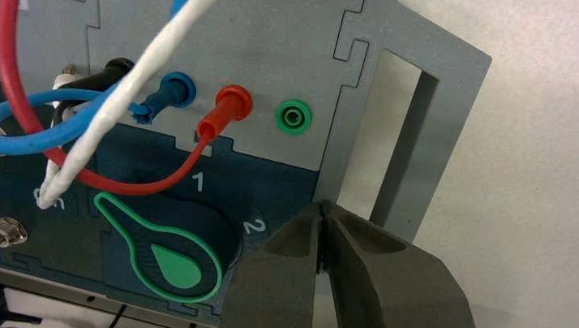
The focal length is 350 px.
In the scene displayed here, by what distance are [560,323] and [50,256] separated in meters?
0.366

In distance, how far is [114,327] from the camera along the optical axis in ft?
1.547

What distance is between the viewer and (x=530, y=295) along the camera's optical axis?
26.5 cm

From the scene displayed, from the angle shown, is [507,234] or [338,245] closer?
[338,245]

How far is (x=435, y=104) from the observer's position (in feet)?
0.409

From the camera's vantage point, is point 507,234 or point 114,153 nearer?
point 114,153

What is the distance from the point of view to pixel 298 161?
0.144m

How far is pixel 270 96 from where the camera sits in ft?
0.439

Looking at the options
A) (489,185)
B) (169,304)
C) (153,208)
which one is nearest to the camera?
(153,208)

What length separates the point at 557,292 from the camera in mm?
260

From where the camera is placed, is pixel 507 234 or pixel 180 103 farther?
pixel 507 234

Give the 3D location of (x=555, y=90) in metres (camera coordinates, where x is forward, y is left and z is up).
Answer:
(0.197, -0.159, 0.044)

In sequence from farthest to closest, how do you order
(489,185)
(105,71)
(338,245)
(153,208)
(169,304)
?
1. (489,185)
2. (169,304)
3. (153,208)
4. (105,71)
5. (338,245)

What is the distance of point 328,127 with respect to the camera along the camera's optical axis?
0.135 meters

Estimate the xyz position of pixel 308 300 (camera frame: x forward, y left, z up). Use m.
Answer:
(0.071, -0.004, -0.028)

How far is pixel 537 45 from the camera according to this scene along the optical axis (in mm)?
188

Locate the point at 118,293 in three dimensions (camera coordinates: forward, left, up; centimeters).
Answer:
(19.9, 9.6, -7.3)

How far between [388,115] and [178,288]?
0.508 feet

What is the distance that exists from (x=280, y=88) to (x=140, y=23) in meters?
0.058

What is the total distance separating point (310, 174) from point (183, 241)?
60 millimetres

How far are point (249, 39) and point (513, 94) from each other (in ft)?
0.555

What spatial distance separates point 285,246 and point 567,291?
11.04 inches

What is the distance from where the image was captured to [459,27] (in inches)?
7.53
